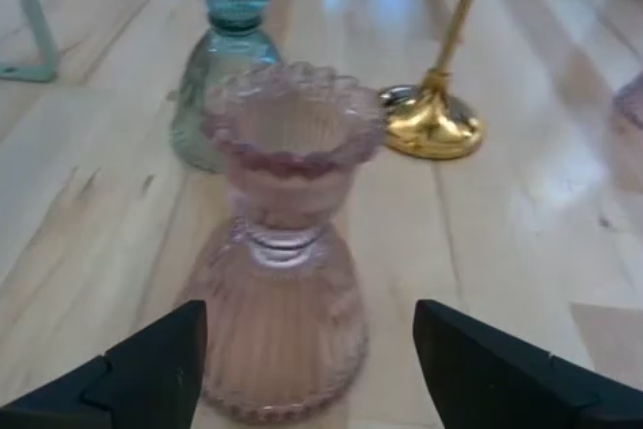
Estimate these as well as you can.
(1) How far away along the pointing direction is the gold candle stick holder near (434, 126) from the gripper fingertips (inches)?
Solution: 5.8 inches
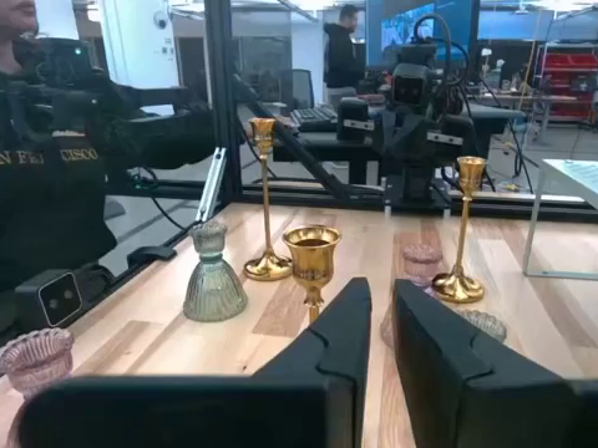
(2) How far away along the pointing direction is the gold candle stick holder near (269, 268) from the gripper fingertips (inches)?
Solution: 14.5 inches
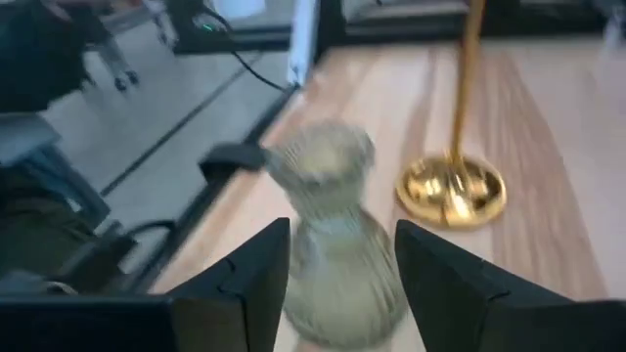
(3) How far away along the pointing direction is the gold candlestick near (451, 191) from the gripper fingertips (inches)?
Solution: 3.0 inches
